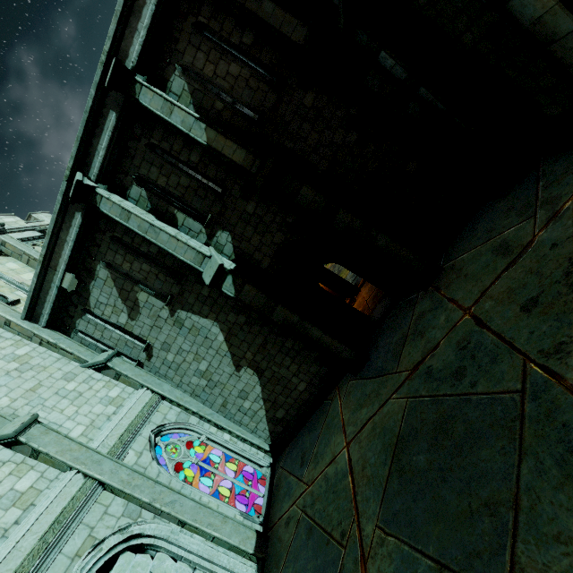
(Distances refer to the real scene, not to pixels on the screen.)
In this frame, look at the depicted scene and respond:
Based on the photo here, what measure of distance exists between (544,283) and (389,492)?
14.6 ft

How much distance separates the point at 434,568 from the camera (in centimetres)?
382

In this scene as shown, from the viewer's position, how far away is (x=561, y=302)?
422 cm

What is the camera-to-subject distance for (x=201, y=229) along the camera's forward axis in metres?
8.91

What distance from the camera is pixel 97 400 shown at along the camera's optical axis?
30.3 ft

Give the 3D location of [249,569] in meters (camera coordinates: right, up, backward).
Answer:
(-0.98, -7.44, -7.52)

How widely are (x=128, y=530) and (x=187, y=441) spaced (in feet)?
10.3

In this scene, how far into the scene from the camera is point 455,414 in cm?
482

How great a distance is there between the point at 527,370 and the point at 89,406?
435 inches

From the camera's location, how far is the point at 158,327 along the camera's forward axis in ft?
33.1

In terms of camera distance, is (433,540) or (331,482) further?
(331,482)

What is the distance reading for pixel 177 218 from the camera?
8867mm

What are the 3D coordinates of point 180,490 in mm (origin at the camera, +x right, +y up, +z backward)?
(-3012, -5782, -8133)

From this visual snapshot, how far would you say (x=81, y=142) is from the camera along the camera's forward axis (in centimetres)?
808

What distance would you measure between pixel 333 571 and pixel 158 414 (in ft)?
22.5

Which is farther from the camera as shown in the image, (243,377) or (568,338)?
(243,377)

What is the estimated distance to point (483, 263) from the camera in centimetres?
622

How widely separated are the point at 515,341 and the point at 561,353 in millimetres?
706

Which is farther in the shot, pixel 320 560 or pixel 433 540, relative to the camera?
pixel 320 560

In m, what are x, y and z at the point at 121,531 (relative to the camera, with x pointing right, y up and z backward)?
(-3.91, -5.80, -6.78)

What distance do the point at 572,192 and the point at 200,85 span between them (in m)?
8.71

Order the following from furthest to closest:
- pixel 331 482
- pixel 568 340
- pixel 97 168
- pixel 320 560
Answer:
pixel 97 168 → pixel 331 482 → pixel 320 560 → pixel 568 340

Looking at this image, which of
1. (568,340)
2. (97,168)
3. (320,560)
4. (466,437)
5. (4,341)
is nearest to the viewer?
(568,340)
